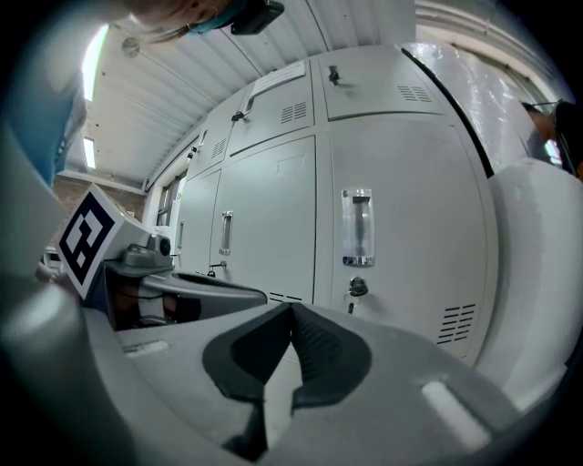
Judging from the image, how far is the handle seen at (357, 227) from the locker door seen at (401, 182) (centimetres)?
10.3
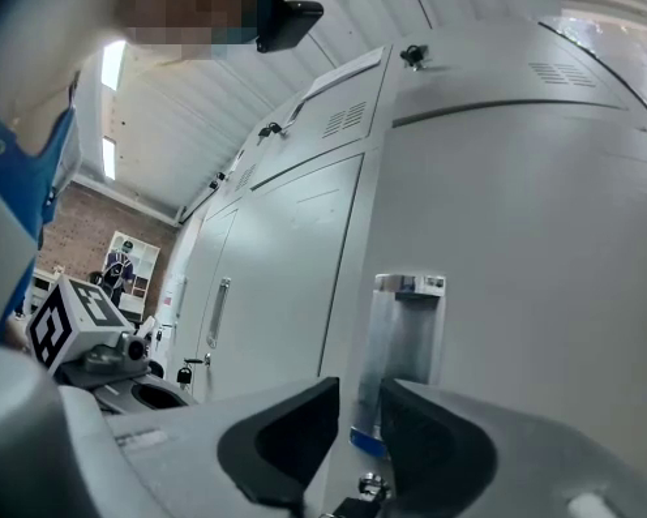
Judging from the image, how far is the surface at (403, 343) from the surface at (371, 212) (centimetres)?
11.0
